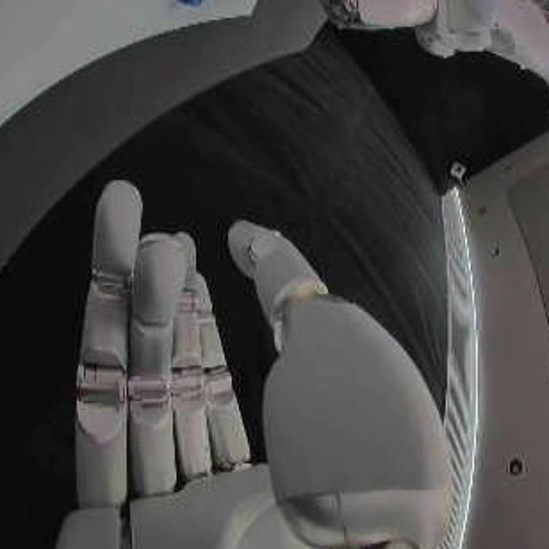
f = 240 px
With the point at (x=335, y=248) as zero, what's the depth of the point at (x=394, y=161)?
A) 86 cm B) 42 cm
A) 86 cm
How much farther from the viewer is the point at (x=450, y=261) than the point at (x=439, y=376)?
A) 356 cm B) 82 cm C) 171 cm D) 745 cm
B) 82 cm
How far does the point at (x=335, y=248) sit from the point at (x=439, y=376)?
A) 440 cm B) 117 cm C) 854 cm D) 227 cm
B) 117 cm
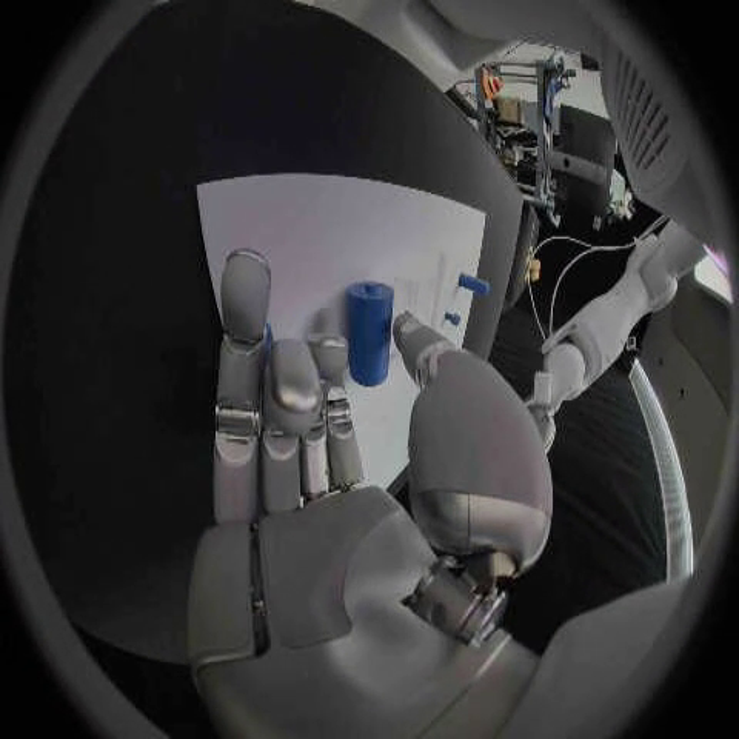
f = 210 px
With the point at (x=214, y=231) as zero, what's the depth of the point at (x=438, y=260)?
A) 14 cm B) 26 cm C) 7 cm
A) 14 cm
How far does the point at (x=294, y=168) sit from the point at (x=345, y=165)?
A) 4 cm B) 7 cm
A) 4 cm
